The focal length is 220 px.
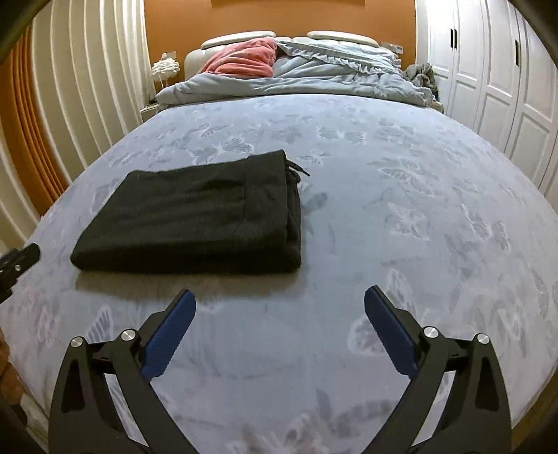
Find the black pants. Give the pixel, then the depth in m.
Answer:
(195, 219), 0.227 m

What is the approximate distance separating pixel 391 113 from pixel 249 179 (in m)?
0.764

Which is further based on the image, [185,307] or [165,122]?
[165,122]

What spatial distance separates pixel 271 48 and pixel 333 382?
150.9cm

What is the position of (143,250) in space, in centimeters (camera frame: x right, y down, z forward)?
(-14.2, 2.5, 19.3)

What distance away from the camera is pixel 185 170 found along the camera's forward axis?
319 millimetres

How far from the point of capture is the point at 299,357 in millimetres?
148

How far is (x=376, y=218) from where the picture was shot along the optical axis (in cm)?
25.5

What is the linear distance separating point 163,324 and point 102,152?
5.673 feet

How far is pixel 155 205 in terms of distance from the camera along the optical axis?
0.867 feet

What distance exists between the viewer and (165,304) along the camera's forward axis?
186 millimetres

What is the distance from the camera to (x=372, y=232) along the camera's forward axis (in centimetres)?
23.9

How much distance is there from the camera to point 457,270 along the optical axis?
0.184 meters

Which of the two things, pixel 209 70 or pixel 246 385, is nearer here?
pixel 246 385

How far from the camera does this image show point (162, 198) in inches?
10.81

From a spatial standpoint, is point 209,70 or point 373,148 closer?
point 373,148

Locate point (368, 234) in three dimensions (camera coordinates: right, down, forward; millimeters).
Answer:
(105, 9, 236)

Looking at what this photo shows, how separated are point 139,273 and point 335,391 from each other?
236mm
